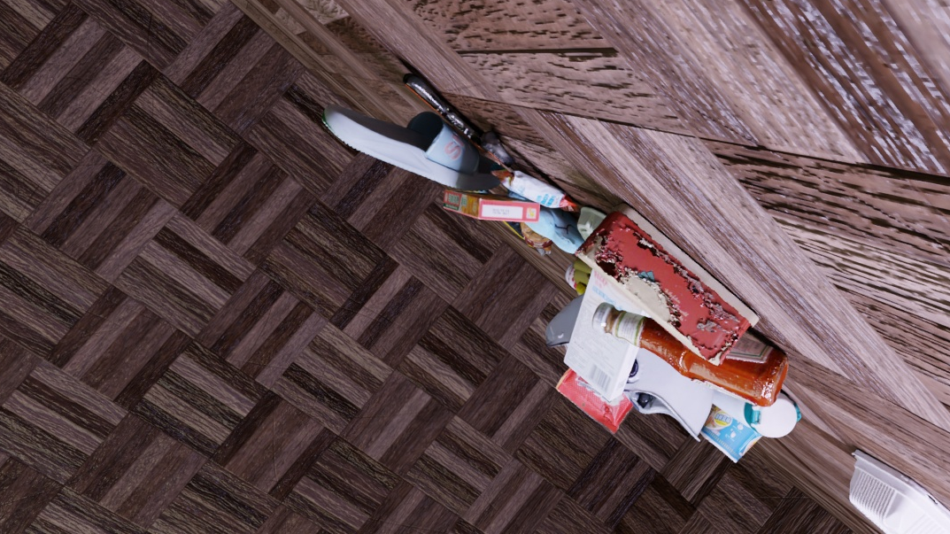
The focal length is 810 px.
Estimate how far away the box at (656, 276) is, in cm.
77.2
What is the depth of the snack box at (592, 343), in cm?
98.5
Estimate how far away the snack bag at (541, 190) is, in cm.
94.6
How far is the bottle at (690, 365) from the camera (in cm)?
85.0
